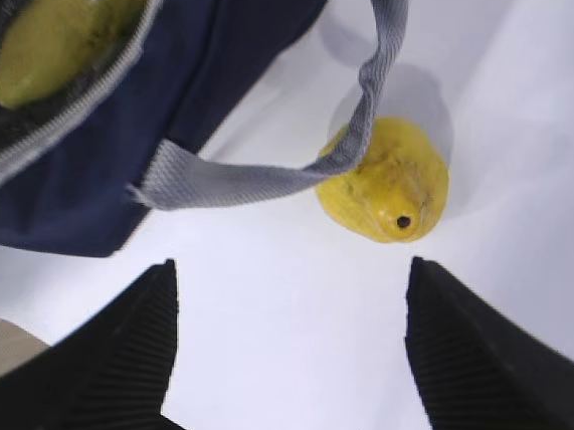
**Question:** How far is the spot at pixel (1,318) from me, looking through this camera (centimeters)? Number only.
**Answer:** 39.6

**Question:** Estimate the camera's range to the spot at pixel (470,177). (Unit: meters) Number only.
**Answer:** 0.314

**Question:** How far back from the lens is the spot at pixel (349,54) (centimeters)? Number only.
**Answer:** 32.9

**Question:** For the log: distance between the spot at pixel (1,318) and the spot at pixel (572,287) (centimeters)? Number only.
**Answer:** 40.9

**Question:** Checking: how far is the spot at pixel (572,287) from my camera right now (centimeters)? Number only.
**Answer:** 30.4

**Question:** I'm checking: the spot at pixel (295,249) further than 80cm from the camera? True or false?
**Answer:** False.

